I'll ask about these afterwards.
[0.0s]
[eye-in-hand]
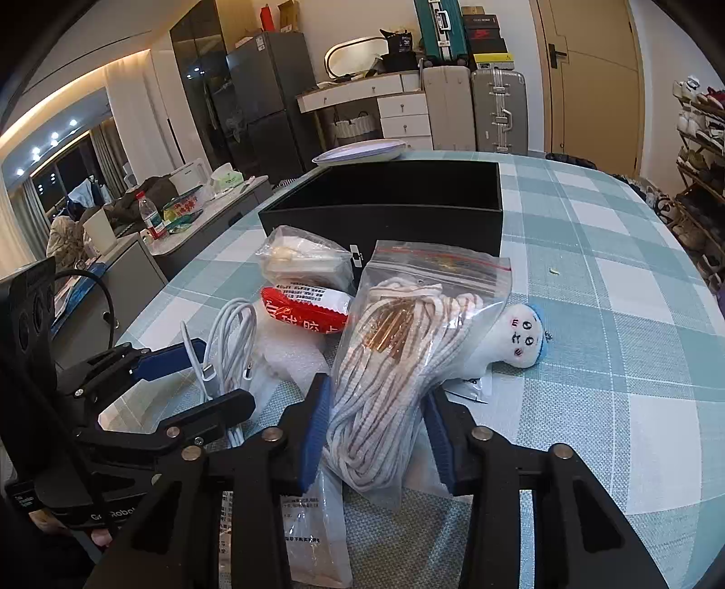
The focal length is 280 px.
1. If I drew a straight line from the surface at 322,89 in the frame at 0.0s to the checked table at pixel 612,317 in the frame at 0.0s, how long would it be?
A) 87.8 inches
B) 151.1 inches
A
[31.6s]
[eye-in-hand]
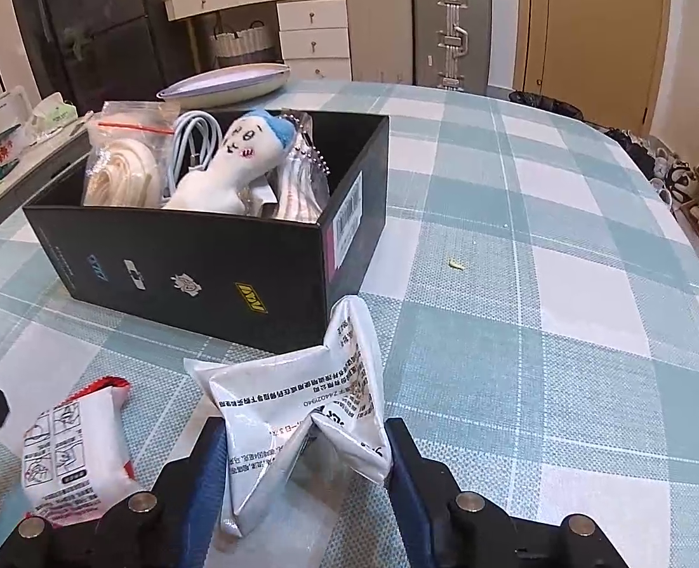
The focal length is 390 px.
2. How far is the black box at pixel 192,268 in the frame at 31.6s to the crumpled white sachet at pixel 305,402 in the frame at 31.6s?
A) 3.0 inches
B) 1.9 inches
A
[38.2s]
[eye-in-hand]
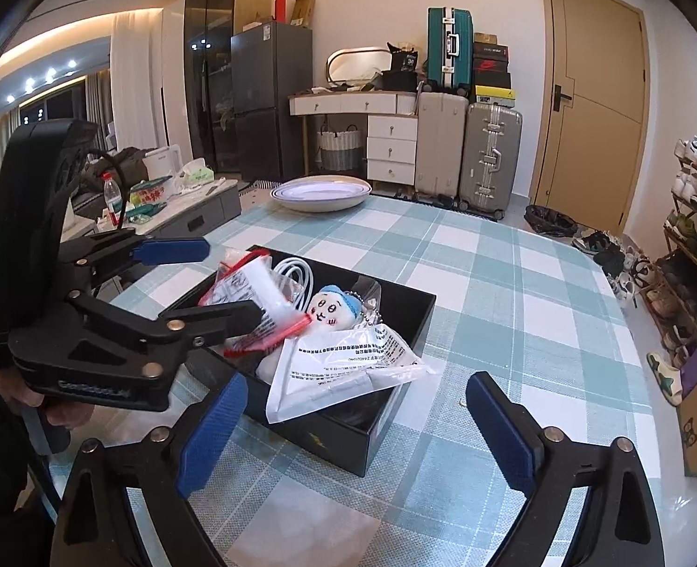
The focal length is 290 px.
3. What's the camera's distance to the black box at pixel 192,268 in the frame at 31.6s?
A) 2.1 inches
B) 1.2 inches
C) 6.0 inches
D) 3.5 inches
C
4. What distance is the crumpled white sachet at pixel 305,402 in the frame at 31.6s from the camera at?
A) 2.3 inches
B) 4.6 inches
B
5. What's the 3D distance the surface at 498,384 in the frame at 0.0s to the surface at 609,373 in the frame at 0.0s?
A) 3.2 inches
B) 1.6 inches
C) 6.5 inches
A
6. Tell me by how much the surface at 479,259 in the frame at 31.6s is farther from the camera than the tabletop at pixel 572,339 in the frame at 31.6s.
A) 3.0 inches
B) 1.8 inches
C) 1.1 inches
B
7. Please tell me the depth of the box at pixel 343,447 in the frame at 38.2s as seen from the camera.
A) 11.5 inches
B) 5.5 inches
B
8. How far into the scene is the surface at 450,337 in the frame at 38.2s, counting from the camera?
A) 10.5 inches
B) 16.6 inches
A
